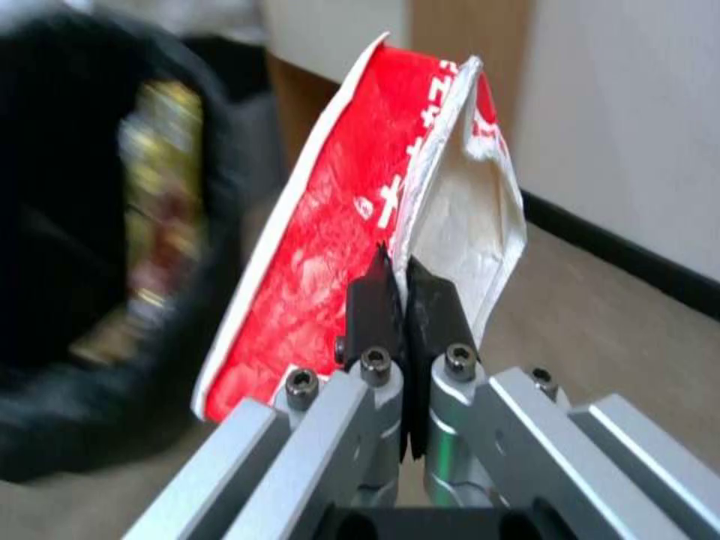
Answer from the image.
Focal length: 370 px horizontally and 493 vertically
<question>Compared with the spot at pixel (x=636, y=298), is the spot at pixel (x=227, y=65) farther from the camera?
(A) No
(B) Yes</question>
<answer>(B) Yes</answer>
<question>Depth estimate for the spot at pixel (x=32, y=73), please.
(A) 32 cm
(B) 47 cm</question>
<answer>(A) 32 cm</answer>
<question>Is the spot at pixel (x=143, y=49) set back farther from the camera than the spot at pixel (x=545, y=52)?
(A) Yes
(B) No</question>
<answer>(B) No</answer>
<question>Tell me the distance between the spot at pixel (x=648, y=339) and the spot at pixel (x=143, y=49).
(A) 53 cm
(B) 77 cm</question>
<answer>(B) 77 cm</answer>
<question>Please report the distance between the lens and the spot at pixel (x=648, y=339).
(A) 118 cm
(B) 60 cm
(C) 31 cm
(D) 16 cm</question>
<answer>(B) 60 cm</answer>
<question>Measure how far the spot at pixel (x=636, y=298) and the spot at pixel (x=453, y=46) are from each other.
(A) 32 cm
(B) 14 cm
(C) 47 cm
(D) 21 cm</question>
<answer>(C) 47 cm</answer>
